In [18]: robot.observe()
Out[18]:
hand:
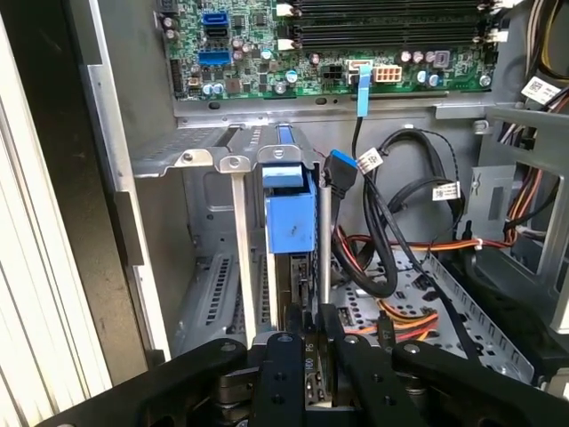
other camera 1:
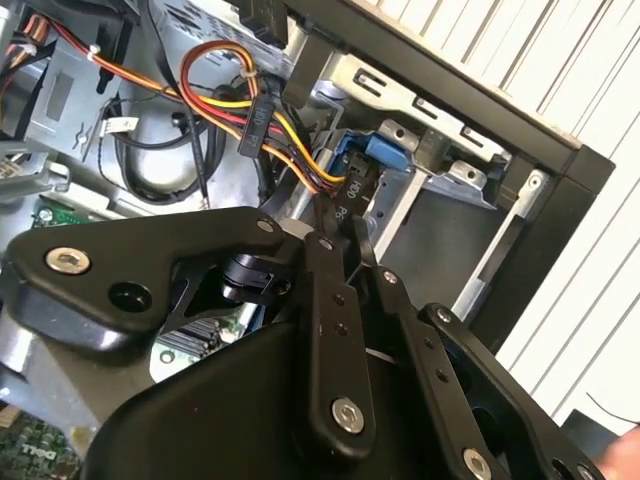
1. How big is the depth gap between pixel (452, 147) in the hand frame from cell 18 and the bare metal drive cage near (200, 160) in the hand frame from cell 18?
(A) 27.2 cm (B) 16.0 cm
(B) 16.0 cm
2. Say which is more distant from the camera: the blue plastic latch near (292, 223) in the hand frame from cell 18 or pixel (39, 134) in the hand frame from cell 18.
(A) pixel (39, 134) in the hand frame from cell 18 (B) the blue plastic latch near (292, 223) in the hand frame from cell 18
(B) the blue plastic latch near (292, 223) in the hand frame from cell 18
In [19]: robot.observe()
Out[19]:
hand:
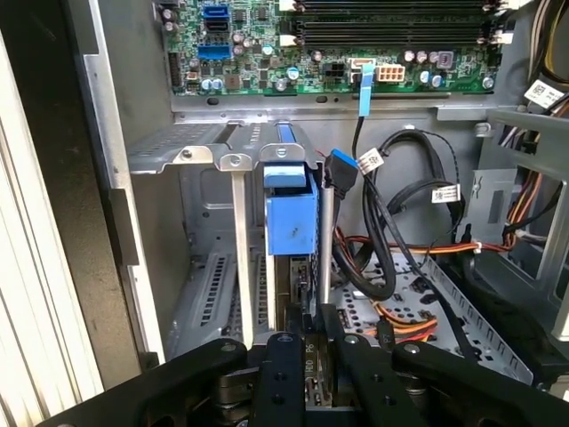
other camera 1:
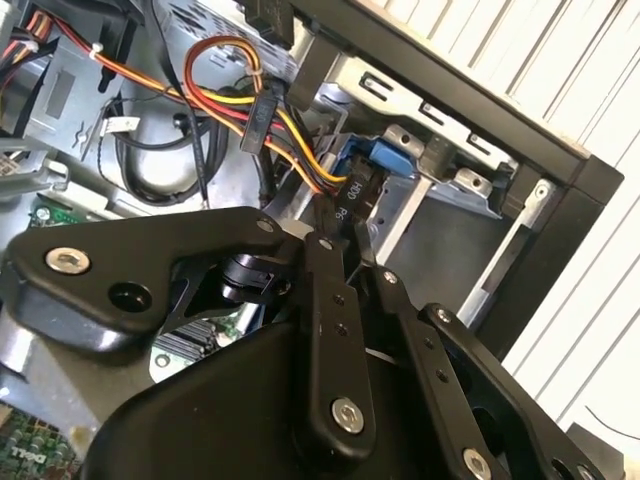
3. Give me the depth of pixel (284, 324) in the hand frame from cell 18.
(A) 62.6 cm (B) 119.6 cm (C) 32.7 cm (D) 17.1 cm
(D) 17.1 cm
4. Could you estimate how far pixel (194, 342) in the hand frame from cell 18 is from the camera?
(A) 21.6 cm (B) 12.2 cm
(A) 21.6 cm
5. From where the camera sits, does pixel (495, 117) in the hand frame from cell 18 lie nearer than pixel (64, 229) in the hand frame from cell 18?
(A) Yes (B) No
(B) No
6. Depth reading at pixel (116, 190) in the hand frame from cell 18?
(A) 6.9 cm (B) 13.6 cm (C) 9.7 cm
(B) 13.6 cm
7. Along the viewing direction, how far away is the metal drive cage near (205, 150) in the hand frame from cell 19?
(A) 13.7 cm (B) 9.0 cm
(A) 13.7 cm
